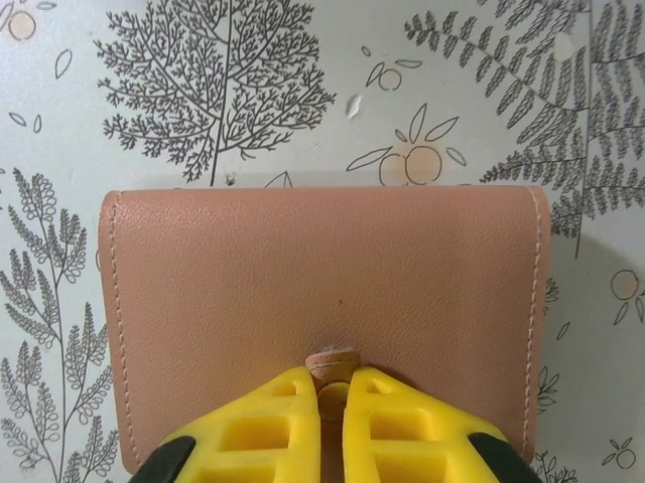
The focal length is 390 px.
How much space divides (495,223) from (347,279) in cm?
3.6

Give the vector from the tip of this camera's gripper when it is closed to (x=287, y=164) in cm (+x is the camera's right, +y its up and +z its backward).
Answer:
(-1.2, 5.7, -1.5)

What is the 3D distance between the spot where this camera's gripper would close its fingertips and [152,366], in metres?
0.043

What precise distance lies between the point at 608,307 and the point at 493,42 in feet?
0.265

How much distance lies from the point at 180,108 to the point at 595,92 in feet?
0.370

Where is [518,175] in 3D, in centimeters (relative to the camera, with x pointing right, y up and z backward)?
(5.3, 1.8, -10.8)

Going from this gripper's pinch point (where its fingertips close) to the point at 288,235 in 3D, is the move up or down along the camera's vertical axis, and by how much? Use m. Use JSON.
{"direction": "up", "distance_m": 0.037}

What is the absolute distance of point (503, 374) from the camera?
0.092 metres

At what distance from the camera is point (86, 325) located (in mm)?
112

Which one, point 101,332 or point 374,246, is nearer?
point 374,246

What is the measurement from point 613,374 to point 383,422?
8.4 centimetres

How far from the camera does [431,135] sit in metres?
0.107

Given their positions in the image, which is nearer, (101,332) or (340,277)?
(340,277)

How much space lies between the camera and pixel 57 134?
4.24 inches

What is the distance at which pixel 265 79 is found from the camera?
10.6cm

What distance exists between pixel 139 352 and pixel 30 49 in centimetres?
8.7

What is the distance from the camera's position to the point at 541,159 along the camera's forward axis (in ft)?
0.352

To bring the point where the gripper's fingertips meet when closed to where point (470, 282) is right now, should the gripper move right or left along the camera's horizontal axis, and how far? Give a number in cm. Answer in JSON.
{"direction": "right", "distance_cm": 3.2}

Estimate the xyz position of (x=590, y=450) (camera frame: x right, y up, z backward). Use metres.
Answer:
(0.078, -0.062, -0.115)

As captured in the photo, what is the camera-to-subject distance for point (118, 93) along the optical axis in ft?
0.350

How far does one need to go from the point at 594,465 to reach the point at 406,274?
0.089 m

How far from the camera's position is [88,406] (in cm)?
11.5

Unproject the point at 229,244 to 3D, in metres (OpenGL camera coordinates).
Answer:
(-0.022, -0.001, -0.089)

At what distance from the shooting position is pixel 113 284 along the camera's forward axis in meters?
0.093

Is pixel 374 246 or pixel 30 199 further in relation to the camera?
pixel 30 199
